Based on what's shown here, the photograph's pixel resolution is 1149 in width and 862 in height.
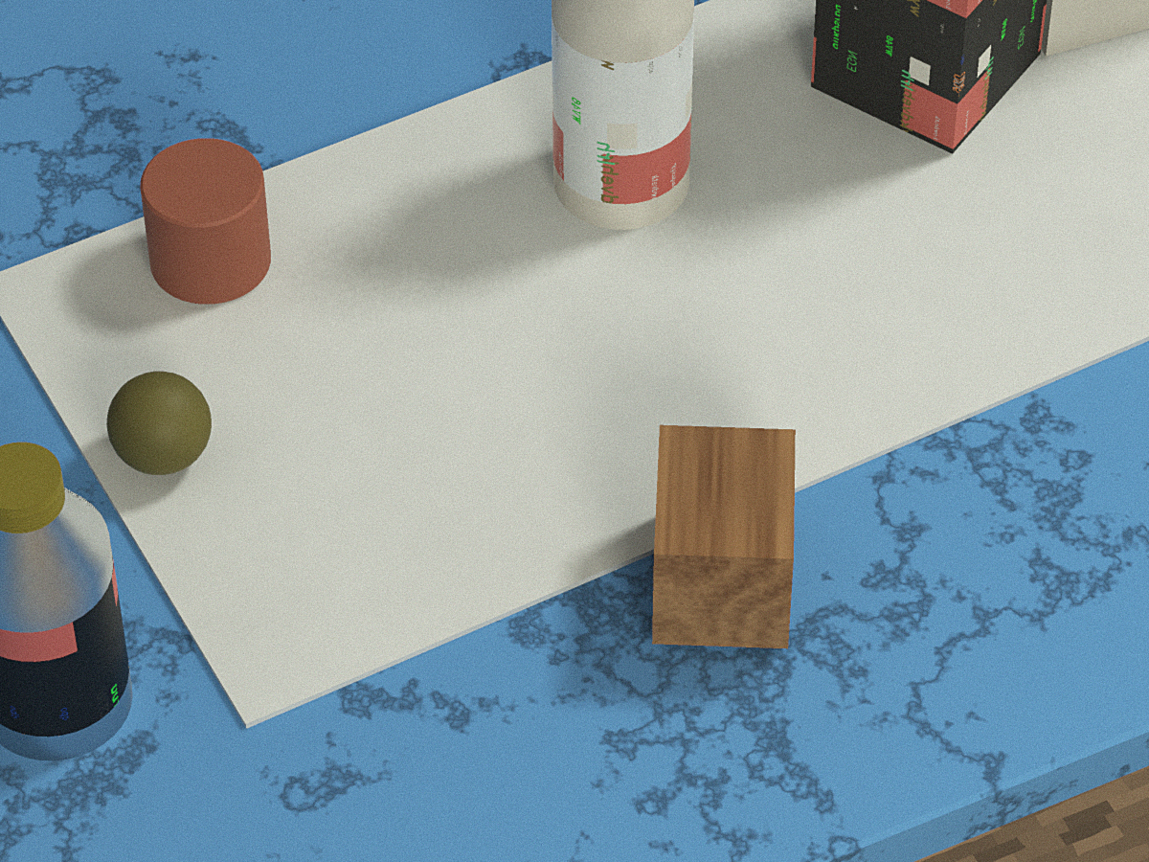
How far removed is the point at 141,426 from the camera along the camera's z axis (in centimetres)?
147.2

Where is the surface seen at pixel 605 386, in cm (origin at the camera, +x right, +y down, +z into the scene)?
(1.2, -1.7, 152.9)

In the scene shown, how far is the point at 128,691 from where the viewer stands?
1426 mm

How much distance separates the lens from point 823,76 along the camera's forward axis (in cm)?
162.5

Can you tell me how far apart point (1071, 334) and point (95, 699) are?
418 mm

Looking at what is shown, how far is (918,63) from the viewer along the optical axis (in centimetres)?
158.4

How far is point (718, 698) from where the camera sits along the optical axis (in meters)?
1.44

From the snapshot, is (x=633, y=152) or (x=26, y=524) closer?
(x=26, y=524)

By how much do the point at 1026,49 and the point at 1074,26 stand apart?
0.03 m

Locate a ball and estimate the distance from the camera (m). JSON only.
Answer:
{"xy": [159, 422], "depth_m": 1.471}

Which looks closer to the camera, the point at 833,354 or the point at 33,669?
the point at 33,669

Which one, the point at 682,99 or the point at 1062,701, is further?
the point at 682,99

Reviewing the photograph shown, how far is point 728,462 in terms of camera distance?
1434 millimetres

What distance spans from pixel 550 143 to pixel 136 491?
243 millimetres

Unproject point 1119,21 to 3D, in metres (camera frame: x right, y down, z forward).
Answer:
(0.229, -0.172, 1.646)

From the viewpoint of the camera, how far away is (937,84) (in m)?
1.59

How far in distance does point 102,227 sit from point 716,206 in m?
0.25

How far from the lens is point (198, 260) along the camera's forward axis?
1.54 m
